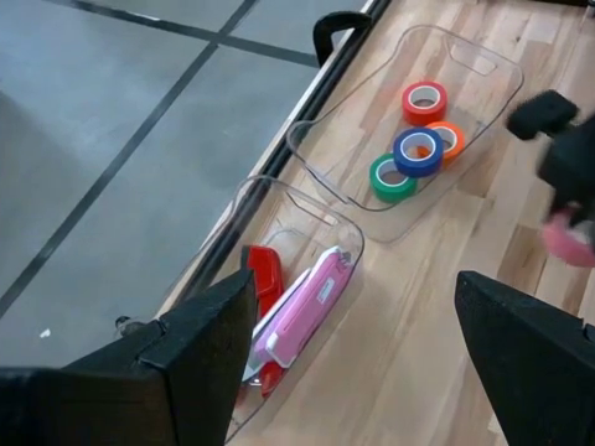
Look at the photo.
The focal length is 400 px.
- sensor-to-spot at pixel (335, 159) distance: 57.7 cm
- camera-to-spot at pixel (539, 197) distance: 47.2 cm
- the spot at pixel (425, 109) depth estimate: 54.3 cm
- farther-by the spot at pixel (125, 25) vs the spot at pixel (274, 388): 209.7 cm
